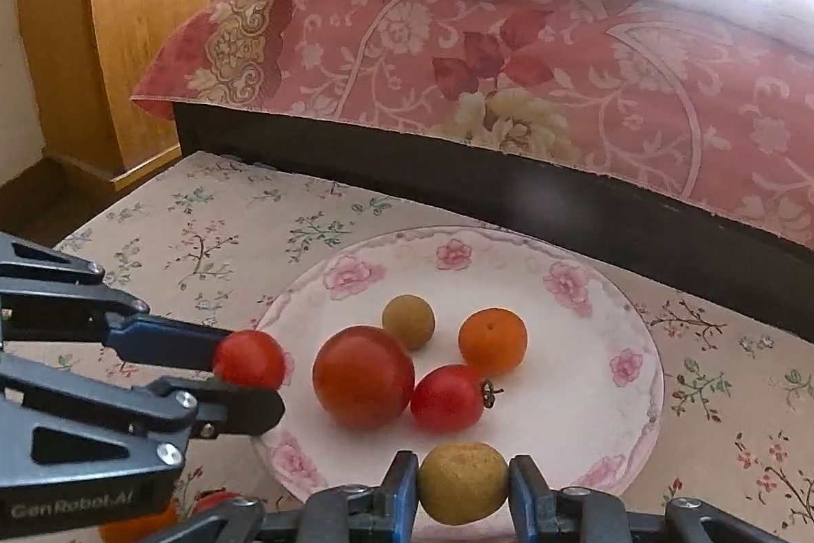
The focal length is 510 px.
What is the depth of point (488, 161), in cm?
31.8
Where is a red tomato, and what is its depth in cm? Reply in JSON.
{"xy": [362, 374], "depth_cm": 19.9}
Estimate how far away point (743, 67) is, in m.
0.23
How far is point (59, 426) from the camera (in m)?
0.09
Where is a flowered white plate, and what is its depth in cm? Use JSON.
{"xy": [583, 398], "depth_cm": 23.0}
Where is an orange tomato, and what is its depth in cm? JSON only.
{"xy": [492, 339], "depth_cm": 22.9}
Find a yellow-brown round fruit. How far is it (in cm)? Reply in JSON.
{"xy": [462, 478], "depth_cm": 13.3}
